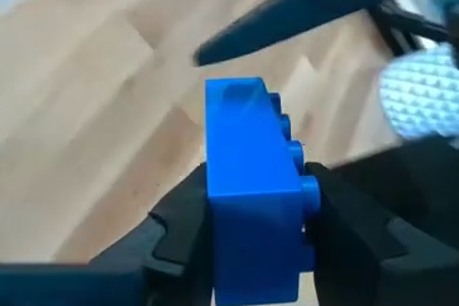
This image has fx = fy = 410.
The blue block near <263, 197> measures 0.02 meters across.
